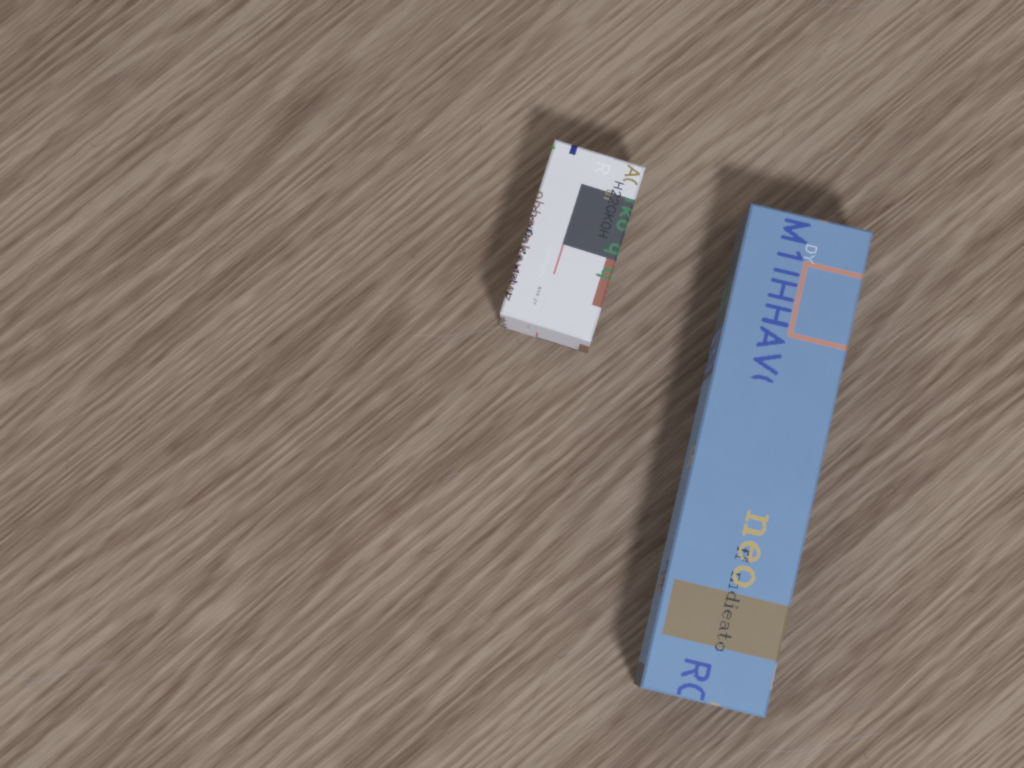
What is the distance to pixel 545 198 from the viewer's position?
2.305ft

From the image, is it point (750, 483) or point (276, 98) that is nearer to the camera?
point (750, 483)

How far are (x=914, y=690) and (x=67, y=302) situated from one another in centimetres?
34.2

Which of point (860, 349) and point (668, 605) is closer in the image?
point (668, 605)

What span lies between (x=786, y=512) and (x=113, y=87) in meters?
0.295

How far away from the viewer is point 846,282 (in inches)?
27.34

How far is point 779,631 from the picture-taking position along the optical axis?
681 millimetres

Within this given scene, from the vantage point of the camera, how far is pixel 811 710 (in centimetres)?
71.6

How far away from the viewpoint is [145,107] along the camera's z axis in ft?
2.430

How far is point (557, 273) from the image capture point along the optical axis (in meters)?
0.700

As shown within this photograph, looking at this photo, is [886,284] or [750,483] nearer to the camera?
[750,483]

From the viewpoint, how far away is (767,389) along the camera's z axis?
2.265 feet

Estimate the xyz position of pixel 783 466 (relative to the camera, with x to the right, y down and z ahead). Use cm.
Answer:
(9.4, 2.9, 68.7)

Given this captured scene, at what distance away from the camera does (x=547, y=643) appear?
719 millimetres

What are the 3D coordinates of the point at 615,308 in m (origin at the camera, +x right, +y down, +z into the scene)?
(0.038, -0.028, 0.733)

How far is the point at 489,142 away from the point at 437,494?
0.436ft

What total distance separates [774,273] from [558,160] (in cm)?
8.6

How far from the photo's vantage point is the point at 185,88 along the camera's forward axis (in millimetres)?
742

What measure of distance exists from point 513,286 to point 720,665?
0.494ft

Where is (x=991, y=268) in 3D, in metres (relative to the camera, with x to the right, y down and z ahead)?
(0.178, -0.043, 0.734)

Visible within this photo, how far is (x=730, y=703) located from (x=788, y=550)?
56mm
